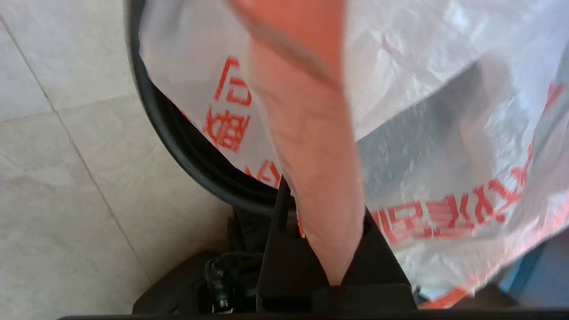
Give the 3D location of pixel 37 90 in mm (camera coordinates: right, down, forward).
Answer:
(-314, -94, 364)

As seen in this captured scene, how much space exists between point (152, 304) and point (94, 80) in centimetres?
35.6

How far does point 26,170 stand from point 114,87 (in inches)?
6.68

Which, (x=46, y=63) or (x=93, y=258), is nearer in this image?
(x=46, y=63)

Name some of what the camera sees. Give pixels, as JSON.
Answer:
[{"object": "bag", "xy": [422, 66]}]

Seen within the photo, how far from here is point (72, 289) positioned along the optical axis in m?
0.50

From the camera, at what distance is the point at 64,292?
1.626 feet

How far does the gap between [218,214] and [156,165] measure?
14.7 cm

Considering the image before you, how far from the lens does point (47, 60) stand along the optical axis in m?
0.35

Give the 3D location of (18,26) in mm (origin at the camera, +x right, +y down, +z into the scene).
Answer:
(-308, -159, 333)

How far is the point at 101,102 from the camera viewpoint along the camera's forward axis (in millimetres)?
395

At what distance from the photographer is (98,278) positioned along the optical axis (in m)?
0.51

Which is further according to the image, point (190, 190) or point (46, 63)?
point (190, 190)

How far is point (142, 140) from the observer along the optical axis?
1.428ft

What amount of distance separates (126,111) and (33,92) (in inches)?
4.17

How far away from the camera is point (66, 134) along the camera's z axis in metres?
0.40

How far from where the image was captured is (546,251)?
1.04 meters
